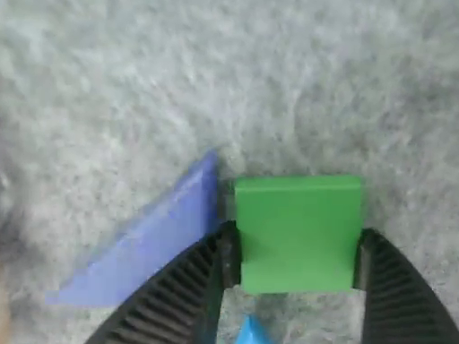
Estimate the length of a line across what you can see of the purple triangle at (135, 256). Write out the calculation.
Physical size ≈ 5.6 cm
Opposite edges: (82, 305), (217, 184)
Apparent size = √((217 − 82)² + (305 − 184)²) = 181 px
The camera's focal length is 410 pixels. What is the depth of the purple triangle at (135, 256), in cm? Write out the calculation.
Depth = focal length × physical size ÷ apparent size = 410 × 5.6 ÷ 181 = 12.7 cm
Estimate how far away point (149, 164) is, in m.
0.116
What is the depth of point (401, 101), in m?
0.110
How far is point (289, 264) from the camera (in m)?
0.116
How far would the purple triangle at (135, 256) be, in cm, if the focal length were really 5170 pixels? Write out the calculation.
Depth = focal length × physical size ÷ apparent size = 5170 × 5.6 ÷ 181 = 160.0 cm
